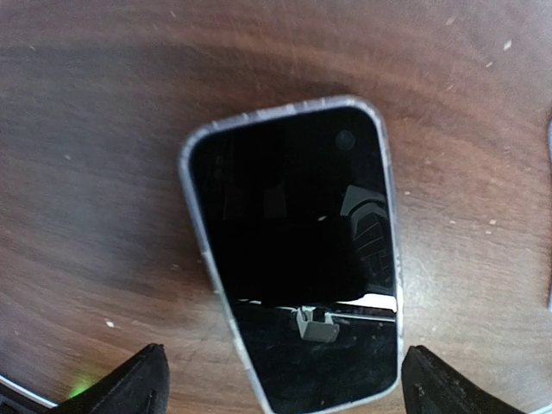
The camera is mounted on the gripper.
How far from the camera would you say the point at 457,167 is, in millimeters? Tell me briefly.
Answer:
The point at 457,167 is at a depth of 115 mm.
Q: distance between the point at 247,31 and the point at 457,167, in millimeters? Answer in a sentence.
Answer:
The distance from the point at 247,31 to the point at 457,167 is 106 mm.
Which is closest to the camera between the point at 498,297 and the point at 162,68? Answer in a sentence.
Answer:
Comparing the point at 498,297 and the point at 162,68, the smaller distance from the camera belongs to the point at 162,68.
